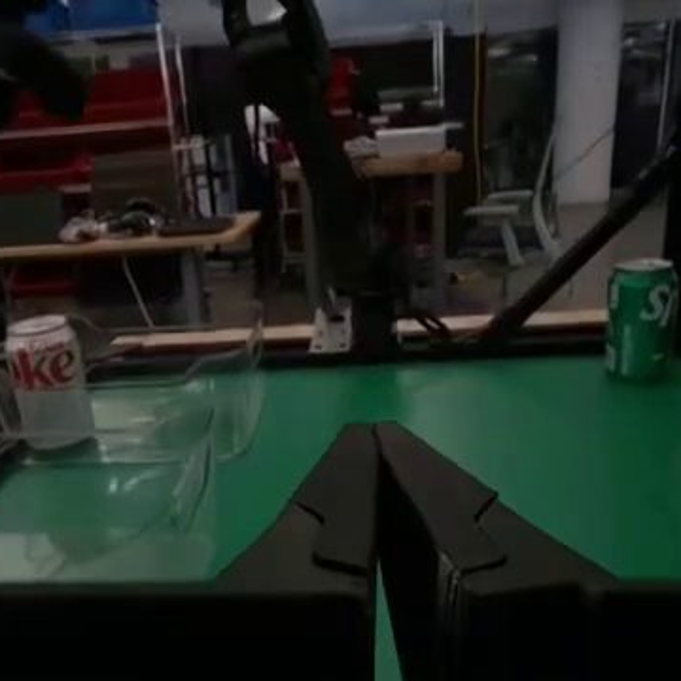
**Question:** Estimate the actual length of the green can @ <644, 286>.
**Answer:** 12.7 cm

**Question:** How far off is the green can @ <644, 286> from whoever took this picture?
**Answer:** 61.7 cm

